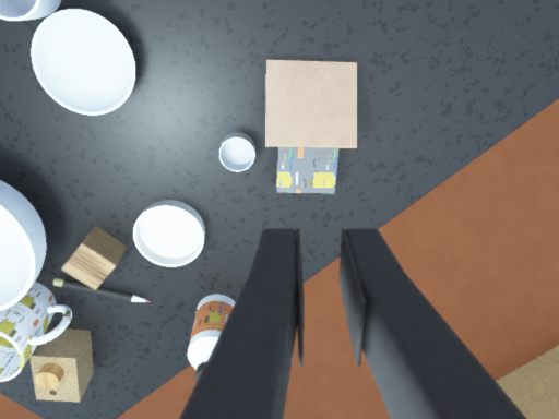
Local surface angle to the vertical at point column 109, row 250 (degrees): 0
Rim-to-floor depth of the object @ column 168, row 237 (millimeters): 16
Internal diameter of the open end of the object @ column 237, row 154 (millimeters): 39
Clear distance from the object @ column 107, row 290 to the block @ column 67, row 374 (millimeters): 73
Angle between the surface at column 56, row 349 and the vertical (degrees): 0
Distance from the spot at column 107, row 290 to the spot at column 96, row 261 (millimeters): 84
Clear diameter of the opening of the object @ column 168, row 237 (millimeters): 82
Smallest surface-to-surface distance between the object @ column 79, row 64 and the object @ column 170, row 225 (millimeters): 123
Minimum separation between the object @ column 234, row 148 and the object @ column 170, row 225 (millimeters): 78
